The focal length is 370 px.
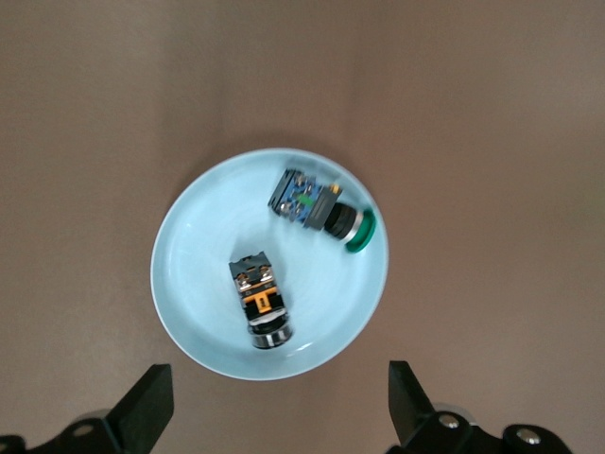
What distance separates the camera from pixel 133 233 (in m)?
0.263

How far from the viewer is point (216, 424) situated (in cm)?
31.4

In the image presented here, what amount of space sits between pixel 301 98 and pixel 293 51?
0.034m

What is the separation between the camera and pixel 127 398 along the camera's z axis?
0.122 m

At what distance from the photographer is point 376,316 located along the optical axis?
340 mm

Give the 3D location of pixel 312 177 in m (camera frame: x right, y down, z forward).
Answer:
(0.005, -0.039, 0.269)

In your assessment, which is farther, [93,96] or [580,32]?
[580,32]

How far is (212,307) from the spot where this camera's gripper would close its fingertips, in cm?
14.1

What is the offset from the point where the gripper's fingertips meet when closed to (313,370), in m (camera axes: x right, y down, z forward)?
(0.018, 0.064, 0.168)

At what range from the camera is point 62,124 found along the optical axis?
236 mm

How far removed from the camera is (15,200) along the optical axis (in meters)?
0.237

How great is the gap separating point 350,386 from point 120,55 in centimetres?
32.9

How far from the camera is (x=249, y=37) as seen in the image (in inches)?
10.15

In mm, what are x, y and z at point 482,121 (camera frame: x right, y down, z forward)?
(160, -99, 329)

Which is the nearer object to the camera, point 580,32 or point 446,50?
point 446,50

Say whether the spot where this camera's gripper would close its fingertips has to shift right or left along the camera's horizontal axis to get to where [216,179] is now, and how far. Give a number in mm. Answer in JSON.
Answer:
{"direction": "left", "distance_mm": 54}

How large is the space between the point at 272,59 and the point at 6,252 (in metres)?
0.225

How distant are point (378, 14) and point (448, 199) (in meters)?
0.166

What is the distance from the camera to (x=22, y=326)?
254mm

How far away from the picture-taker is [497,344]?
39.4cm

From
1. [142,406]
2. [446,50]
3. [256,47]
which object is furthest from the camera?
[446,50]

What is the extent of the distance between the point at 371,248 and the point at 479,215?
12.3 cm

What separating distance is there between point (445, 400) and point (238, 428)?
8.64 inches

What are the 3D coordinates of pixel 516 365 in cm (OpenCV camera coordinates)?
(23.8, 15.2, 41.0)

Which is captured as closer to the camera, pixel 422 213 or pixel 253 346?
pixel 253 346

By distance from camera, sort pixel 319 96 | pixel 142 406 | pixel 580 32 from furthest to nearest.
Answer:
pixel 580 32
pixel 319 96
pixel 142 406

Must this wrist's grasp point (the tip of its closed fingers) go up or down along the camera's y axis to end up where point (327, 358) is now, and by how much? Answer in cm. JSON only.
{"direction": "down", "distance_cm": 4.8}
